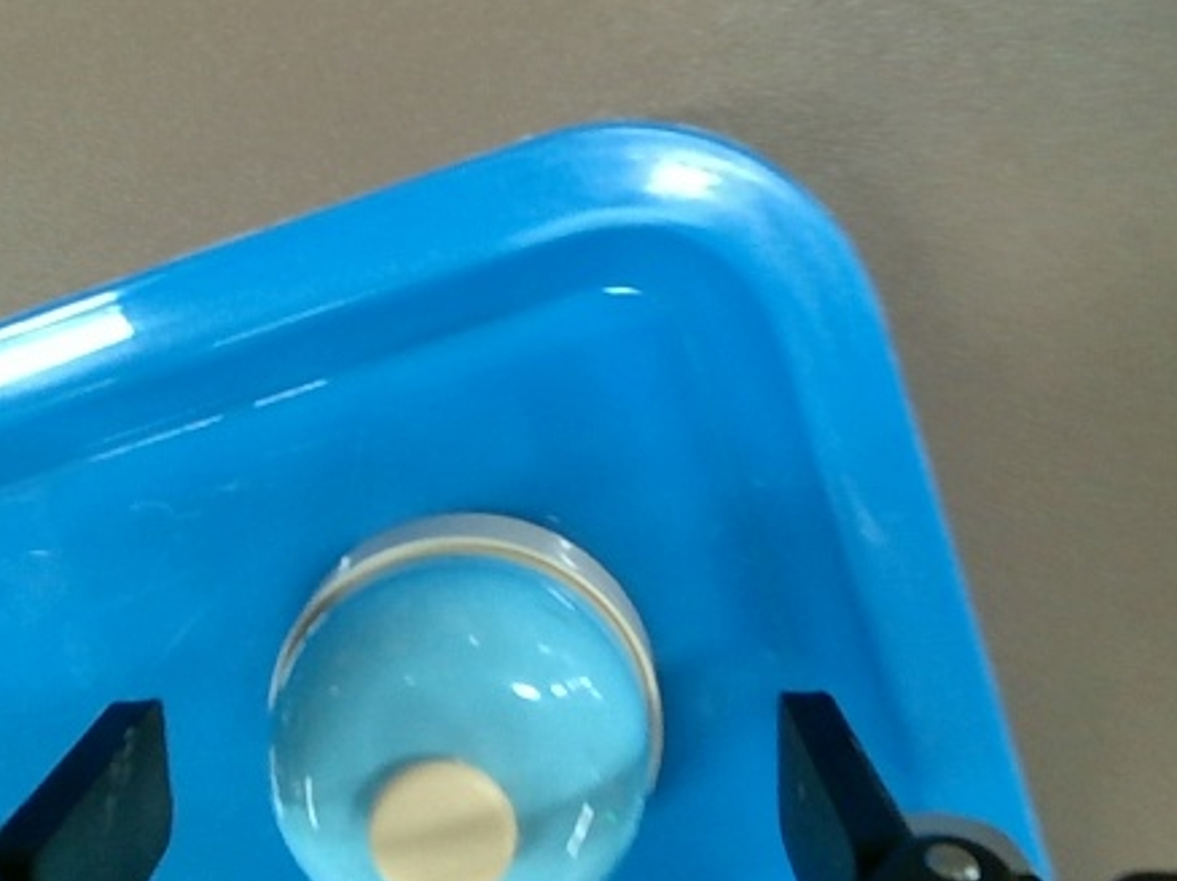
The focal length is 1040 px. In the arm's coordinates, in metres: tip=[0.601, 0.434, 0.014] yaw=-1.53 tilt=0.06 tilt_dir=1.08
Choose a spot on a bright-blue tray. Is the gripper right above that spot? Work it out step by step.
Bright-blue tray: at (608, 334)
Where the gripper would land: (472, 715)
Gap right in the picture ~ 0.022 m
Gap up in the picture ~ 0.059 m
Picture right, in the arm's axes = (cos(yaw), sin(yaw)) = (cos(-1.53), sin(-1.53)) = (0.041, -0.999)
Picture up, in the arm's axes = (-sin(yaw), cos(yaw)) = (0.999, 0.041)
Move = gap right * picture right + gap up * picture up = 0.022 * (0.041, -0.999) + 0.059 * (0.999, 0.041) = (0.060, -0.020) m
Target = tip + move = (0.601, 0.434) + (0.060, -0.020) = (0.661, 0.414) m
Distance to move = sqrt(0.060**2 + (-0.020)**2) = 0.063 m
Lined up (within 0.02 m)? 0.063 >= 0.02, so no
